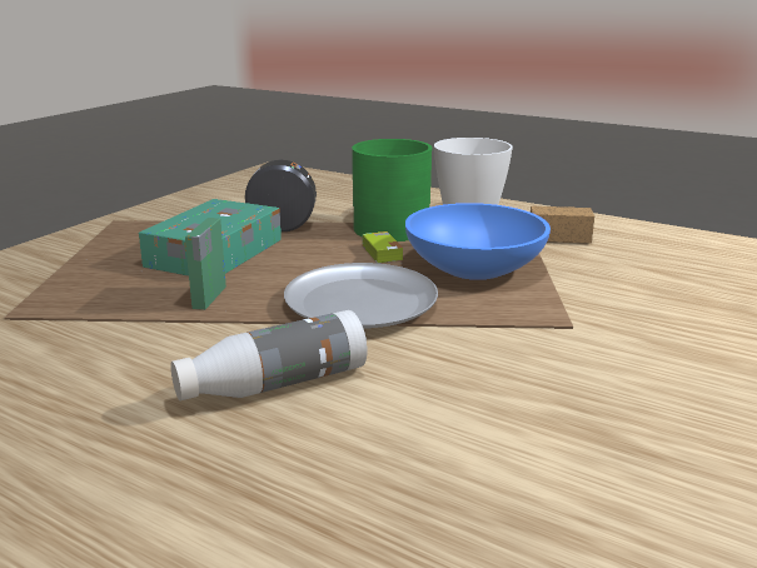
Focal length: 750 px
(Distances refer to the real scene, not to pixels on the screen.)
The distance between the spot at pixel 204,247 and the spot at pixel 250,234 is 13 centimetres.
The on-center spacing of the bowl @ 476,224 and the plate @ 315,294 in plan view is 15 centimetres.
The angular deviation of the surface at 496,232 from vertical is 42 deg.
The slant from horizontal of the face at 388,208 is 89 deg.
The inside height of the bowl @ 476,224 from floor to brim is 4 centimetres.
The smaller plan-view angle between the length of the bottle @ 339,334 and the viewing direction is 62 deg.
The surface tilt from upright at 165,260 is 0 deg.
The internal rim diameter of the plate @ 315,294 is 15 centimetres.
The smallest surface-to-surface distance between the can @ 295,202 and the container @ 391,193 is 5 centimetres.
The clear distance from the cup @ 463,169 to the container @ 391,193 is 1 centimetre.
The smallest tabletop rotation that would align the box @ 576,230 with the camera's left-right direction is 7 deg.
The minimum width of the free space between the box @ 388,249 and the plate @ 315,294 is 3 centimetres.
